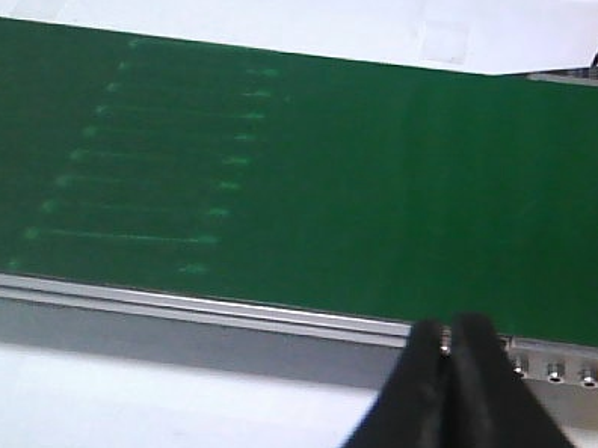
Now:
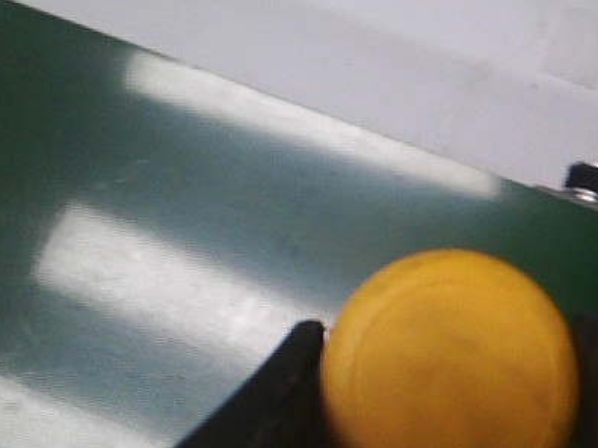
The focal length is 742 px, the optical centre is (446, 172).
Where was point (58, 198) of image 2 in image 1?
[78, 127]
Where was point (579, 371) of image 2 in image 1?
on the gripper
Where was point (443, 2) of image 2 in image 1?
[338, 31]
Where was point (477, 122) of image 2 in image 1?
hidden
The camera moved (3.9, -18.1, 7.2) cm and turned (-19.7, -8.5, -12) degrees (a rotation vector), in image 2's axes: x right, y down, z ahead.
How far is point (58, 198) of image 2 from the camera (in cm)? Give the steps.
Match in image 1: (78, 127)
Lens distortion: small
With the camera's turn undone = (78, 127) rotated by (19.7, 8.5, 12) degrees = (223, -203)
Shift in y = -203 − 198 = -401 px
Pixels from centre = -203 − 172 = -375 px
Depth = (focal length × move down − pixels from centre × move ahead) ÷ shift = (742 × (-18.1) − (-375) × 7.2) ÷ (-401) = (-13430.2 − (-2700)) ÷ (-401) = -10730.2 ÷ (-401) = 26.8 cm
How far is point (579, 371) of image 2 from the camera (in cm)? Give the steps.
Match in image 1: it moves with the camera, so can't triangulate
Depth ≈ 10.4 cm
